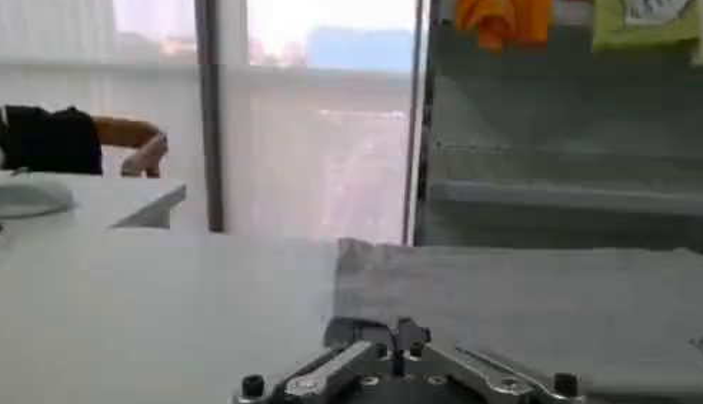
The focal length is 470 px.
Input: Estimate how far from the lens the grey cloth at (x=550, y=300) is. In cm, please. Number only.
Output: 37.5
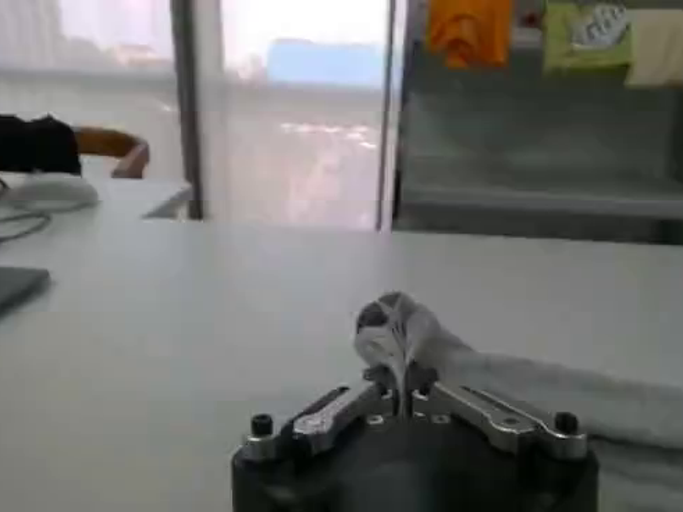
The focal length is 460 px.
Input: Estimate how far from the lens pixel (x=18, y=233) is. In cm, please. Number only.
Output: 52.7
